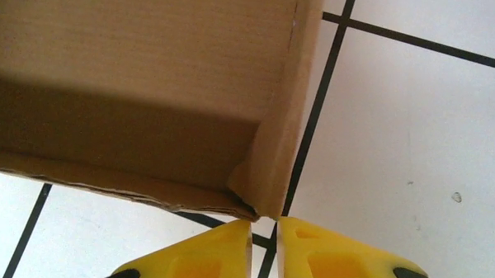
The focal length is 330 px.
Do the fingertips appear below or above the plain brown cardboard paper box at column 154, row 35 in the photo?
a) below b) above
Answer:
a
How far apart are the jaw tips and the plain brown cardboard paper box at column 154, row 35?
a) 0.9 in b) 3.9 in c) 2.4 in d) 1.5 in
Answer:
b
